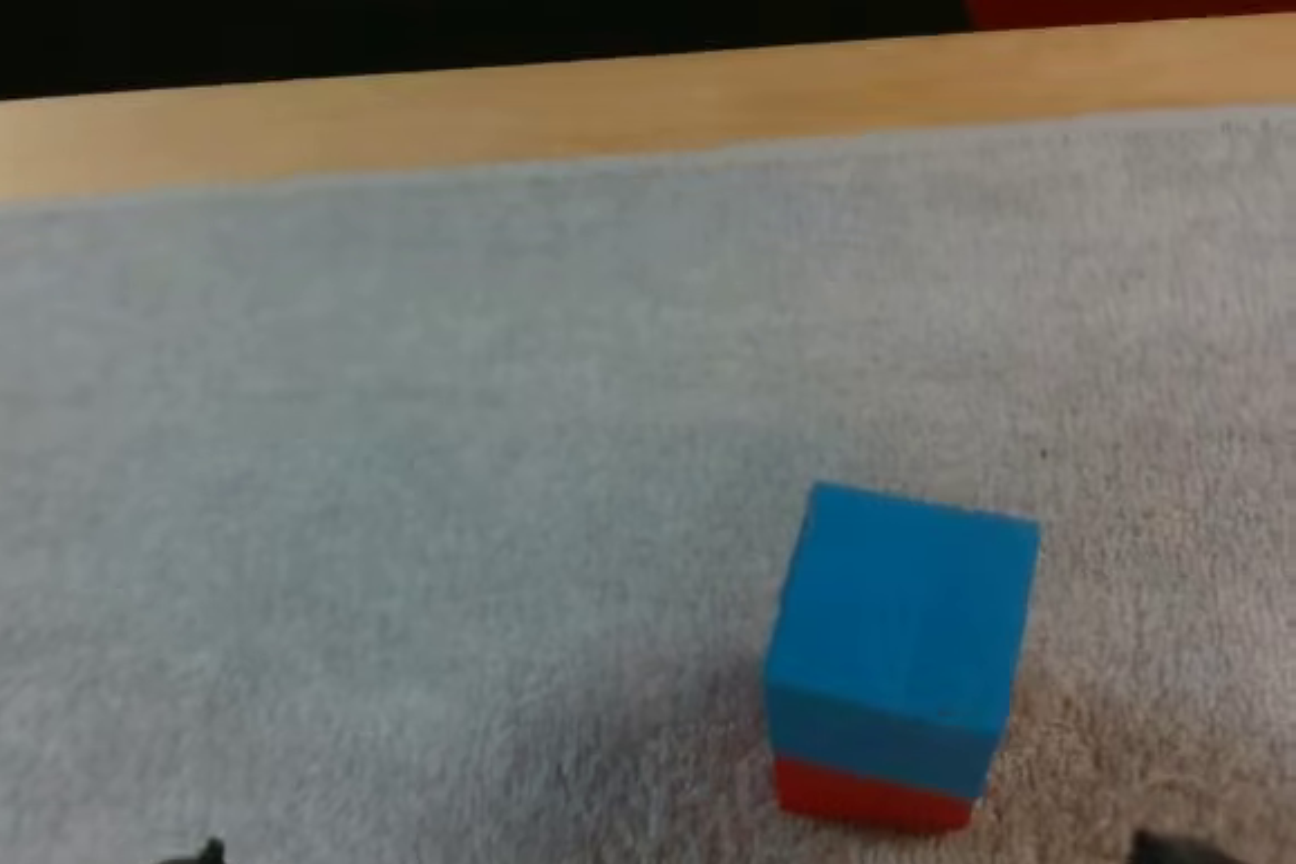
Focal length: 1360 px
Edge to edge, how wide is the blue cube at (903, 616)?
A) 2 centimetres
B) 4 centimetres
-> B
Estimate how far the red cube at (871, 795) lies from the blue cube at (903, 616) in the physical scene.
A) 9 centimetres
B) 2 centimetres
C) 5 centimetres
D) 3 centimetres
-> C
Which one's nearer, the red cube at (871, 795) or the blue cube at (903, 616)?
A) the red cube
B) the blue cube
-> B
